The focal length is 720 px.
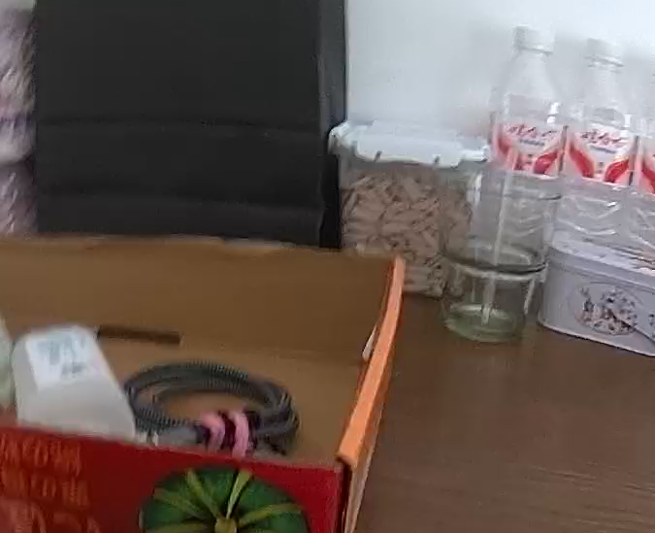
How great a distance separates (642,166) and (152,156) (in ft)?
1.340

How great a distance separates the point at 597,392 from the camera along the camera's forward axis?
445mm

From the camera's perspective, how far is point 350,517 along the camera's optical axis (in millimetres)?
251

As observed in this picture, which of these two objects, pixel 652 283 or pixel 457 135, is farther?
pixel 457 135

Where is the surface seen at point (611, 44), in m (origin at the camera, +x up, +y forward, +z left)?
(0.204, 0.573, -0.245)

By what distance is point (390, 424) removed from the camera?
15.20 inches

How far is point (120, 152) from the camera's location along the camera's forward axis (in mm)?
592

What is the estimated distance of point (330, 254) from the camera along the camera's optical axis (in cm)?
43.2

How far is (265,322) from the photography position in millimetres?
451

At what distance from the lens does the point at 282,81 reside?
546mm

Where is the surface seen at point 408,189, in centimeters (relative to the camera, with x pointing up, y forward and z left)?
(6.1, 55.9, -6.3)

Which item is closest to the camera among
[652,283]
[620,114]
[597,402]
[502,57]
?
[597,402]

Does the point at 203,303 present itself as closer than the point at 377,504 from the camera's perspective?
No

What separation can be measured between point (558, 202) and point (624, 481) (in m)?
0.286

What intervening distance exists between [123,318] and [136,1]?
275 mm

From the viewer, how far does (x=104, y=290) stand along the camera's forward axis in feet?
1.522

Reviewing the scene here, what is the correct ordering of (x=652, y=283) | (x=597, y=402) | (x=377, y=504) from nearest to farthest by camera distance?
(x=377, y=504)
(x=597, y=402)
(x=652, y=283)

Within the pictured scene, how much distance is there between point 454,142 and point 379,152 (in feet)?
0.210

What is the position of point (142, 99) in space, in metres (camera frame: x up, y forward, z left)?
(0.144, 0.578, 0.146)

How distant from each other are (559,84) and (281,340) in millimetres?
337

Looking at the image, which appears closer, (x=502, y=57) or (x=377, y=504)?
(x=377, y=504)

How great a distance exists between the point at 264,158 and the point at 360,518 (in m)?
0.336

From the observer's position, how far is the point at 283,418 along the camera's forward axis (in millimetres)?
356
